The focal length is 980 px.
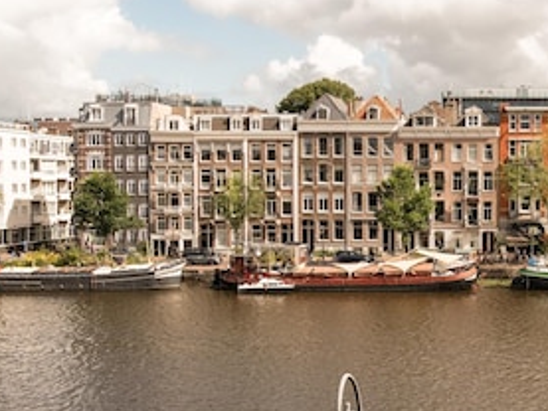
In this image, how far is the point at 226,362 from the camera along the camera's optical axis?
4699 cm

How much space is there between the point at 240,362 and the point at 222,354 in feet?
8.09

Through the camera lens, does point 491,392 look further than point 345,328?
No

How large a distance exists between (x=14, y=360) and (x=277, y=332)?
13923 mm

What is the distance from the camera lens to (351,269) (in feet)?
246

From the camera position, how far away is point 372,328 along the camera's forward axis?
55.0 metres

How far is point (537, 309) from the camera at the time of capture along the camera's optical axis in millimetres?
60914

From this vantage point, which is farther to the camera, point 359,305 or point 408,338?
point 359,305

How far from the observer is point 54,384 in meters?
44.3

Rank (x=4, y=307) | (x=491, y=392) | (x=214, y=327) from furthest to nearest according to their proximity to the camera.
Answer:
(x=4, y=307) → (x=214, y=327) → (x=491, y=392)

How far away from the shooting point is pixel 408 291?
235 ft

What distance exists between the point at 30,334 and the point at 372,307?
21396mm

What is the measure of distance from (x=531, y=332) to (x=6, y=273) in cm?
4544

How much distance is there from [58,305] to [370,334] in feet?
87.7

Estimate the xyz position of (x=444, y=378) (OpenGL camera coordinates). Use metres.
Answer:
(7.31, -7.47, -41.33)

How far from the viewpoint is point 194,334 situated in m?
55.4

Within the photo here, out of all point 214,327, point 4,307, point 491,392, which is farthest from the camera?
point 4,307

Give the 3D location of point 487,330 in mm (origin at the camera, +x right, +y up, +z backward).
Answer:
(11870, -7002, -53204)

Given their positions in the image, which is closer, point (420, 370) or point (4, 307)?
point (420, 370)

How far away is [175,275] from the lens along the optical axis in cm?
7900

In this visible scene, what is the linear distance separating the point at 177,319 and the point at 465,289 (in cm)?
2242

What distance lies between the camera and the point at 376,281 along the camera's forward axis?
73.0m

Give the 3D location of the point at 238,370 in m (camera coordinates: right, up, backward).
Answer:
(-1.60, -7.58, -45.08)
